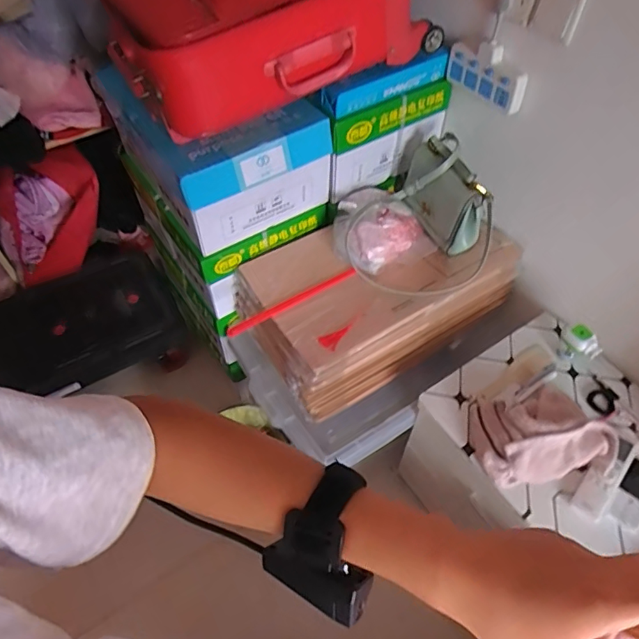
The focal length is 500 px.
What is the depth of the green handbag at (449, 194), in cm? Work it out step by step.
Opposite edges: (415, 149), (477, 242)
Real span ≈ 24.0 cm
Apparent span = √((477 - 415)² + (242 - 149)²) = 112 px
Distance = focal length × real span / apparent span = 500 × 24.0 / 112 = 107.1 cm
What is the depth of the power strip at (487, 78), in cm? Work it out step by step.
Opposite edges: (448, 58), (524, 98)
Real span ≈ 16.5 cm
Apparent span = √((524 - 448)² + (98 - 58)²) = 86 px
Distance = focal length × real span / apparent span = 500 × 16.5 / 86 = 95.9 cm
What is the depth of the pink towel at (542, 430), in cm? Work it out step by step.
Opposite edges: (473, 453), (614, 427)
Real span ≈ 26.1 cm
Apparent span = √((614 - 473)² + (453 - 427)²) = 143 px
Distance = focal length × real span / apparent span = 500 × 26.1 / 143 = 91.3 cm
